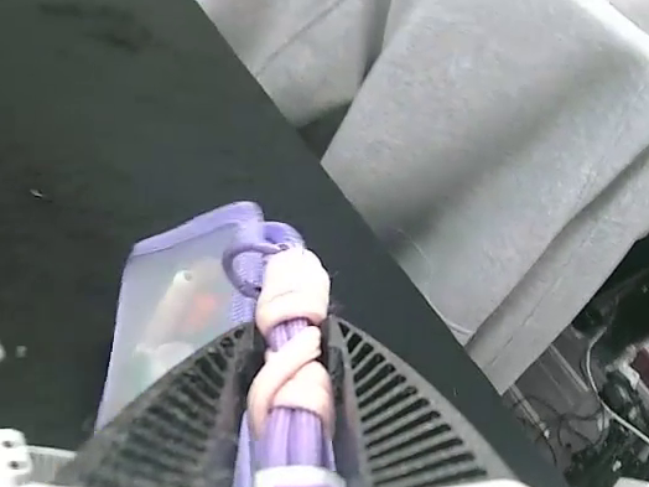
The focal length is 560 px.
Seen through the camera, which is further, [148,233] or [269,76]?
[269,76]

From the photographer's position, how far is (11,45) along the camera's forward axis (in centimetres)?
49.8

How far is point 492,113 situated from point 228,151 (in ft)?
0.885

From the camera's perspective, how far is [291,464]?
0.103m

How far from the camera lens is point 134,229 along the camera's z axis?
0.443 m

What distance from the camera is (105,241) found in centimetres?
42.9

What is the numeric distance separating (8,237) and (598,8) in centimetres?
51.0

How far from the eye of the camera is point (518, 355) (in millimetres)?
700

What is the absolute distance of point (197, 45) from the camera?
59.8 cm

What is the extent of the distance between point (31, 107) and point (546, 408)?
4.703 feet

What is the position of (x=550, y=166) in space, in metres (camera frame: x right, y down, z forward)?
(0.228, -0.077, 0.567)

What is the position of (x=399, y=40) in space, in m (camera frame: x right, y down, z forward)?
(0.079, -0.214, 0.591)

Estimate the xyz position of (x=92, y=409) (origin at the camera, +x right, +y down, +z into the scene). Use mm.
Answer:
(-148, 106, 362)

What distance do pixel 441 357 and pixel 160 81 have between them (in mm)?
372

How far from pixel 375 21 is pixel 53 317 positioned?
44.8 centimetres

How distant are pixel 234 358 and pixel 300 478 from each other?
0.096ft

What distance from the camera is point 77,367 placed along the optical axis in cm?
37.1

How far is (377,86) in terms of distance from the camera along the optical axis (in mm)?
633

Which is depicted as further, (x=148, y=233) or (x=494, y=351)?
(x=494, y=351)

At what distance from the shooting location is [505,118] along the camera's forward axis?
22.37 inches
